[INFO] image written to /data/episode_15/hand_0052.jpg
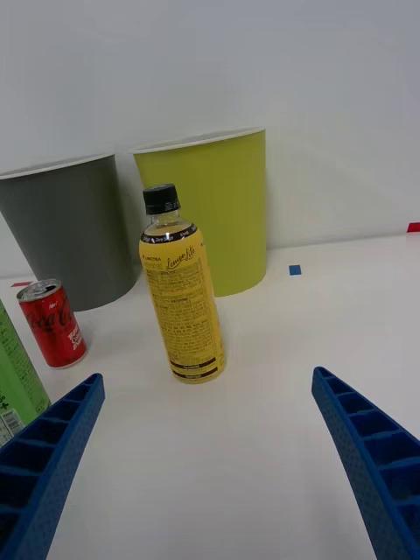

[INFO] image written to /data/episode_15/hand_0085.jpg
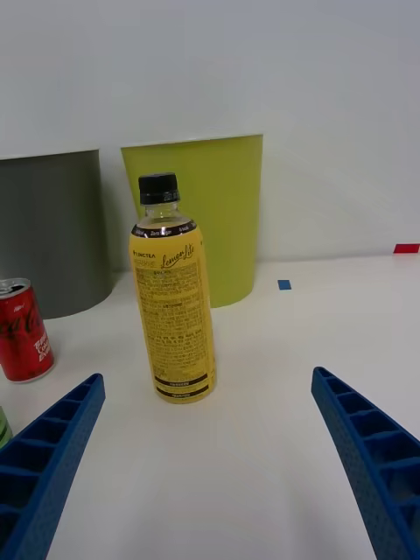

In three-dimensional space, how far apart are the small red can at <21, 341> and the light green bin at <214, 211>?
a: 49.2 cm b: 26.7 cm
b
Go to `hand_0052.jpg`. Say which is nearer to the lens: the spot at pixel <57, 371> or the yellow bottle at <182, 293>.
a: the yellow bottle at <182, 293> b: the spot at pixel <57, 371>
a
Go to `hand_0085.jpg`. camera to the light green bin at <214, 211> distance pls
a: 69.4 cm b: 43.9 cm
b
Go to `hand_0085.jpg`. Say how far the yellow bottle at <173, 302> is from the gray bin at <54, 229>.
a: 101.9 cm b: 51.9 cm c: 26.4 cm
c
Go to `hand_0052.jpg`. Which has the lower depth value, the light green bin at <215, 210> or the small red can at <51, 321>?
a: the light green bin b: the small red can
b
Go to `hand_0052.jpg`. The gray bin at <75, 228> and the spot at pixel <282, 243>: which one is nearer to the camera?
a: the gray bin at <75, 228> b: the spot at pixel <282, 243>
a
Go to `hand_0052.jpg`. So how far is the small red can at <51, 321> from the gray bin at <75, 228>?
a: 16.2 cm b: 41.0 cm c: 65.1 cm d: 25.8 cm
a
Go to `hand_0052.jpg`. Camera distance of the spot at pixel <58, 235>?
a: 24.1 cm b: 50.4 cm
b
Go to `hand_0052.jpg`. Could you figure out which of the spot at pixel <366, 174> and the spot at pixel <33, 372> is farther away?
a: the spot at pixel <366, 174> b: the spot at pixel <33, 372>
a
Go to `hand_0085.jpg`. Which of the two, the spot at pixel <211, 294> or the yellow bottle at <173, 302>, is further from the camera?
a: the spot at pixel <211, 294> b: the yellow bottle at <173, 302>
a
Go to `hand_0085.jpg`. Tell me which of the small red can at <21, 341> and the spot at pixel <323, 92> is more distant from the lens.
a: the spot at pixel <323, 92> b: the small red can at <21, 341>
a
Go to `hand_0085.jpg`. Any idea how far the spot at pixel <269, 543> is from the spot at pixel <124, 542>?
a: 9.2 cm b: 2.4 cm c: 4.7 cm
a
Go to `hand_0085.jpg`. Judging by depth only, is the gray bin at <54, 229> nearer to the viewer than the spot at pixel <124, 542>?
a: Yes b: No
b
